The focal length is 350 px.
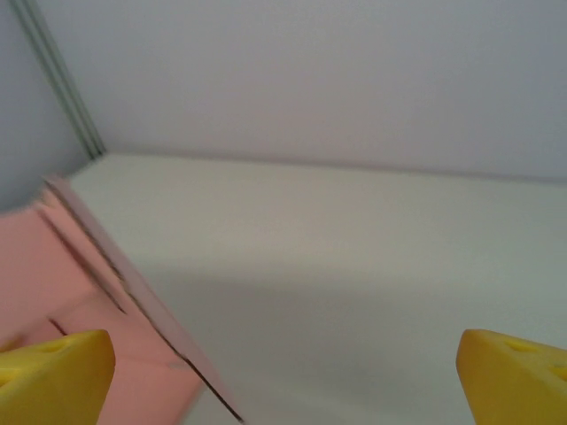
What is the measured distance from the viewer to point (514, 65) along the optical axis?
18.22 inches

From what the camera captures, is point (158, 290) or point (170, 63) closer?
point (158, 290)

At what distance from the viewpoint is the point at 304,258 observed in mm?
464

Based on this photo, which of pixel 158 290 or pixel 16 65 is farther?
pixel 16 65

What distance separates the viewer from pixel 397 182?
0.57 m

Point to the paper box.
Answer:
[54,274]

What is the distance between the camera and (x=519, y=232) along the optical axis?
0.45 metres

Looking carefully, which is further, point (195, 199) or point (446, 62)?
point (195, 199)

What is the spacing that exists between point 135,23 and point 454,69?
21.99 inches

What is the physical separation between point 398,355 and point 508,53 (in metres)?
0.42

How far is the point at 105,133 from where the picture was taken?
0.85 m

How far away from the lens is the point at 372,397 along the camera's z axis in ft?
1.03

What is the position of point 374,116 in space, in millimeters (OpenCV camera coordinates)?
(150, -161, 581)

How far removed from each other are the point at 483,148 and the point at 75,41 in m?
0.80

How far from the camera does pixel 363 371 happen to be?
33.5 cm

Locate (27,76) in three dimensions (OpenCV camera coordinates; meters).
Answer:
(-0.523, -0.275, 0.694)

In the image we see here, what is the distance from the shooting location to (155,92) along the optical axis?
2.357ft

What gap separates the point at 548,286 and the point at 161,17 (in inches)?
27.86
